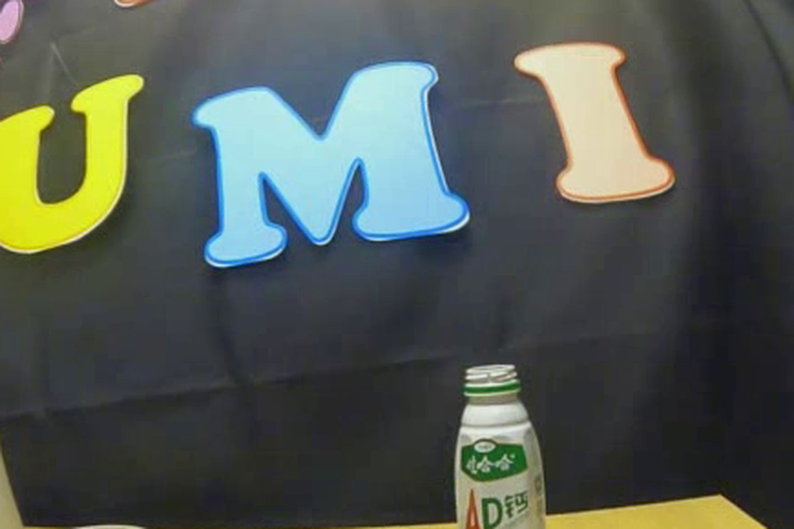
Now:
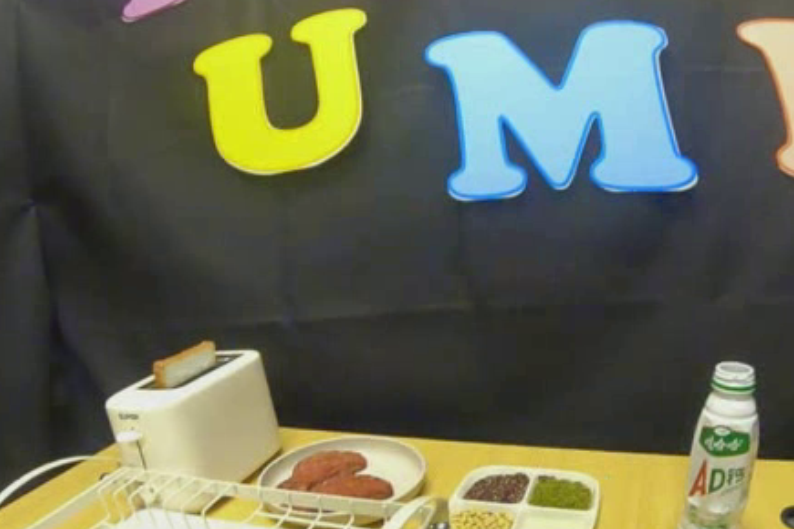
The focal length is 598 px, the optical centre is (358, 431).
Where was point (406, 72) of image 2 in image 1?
[174, 136]
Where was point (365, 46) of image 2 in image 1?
[138, 112]
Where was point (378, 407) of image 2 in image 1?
[138, 504]
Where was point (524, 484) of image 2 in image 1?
out of view
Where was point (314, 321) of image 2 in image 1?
[71, 411]
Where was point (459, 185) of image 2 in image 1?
[216, 250]
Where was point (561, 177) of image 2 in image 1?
[322, 231]
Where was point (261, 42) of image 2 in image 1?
[44, 114]
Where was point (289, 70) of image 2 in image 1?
[64, 141]
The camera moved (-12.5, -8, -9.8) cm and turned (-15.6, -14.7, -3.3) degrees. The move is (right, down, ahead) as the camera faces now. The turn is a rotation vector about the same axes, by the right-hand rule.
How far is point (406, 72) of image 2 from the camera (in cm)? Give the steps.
In image 1: (174, 136)
Lens distortion: too large to triangulate
Estimated depth ≈ 69.8 cm
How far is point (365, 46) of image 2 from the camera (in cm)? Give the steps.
In image 1: (138, 112)
Lens distortion: too large to triangulate
Estimated depth ≈ 69.7 cm
